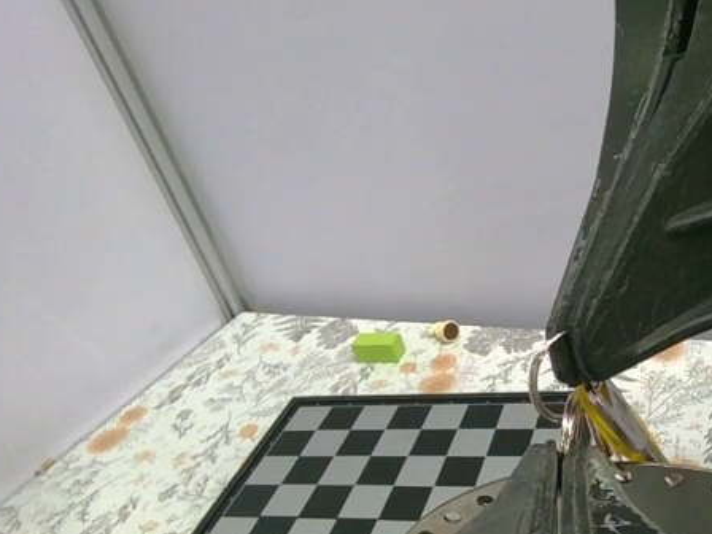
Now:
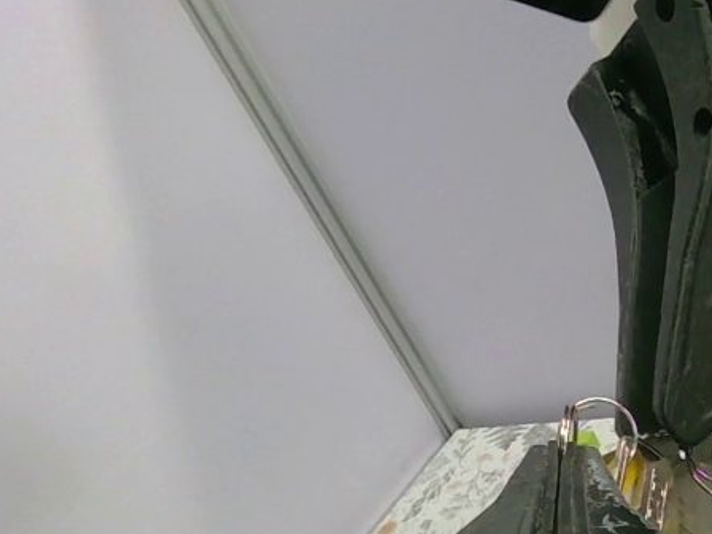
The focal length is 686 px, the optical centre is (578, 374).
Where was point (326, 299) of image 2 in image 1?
[77, 119]
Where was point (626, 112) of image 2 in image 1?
moved
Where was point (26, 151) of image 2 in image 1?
out of view
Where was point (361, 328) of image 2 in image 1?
[126, 167]
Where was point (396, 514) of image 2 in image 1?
[148, 399]
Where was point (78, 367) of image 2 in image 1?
out of view
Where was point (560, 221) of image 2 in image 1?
[393, 83]
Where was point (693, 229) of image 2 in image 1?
moved
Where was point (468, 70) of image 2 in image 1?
out of view
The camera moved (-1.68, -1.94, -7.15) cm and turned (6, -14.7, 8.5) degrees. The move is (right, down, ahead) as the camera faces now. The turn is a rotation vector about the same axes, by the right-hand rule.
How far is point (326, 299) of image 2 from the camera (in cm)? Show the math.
In image 1: (77, 119)
Lens distortion: too large to triangulate
Depth: about 92.5 cm
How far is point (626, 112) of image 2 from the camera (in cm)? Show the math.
In image 1: it moved, so can't triangulate
Depth: about 20.6 cm
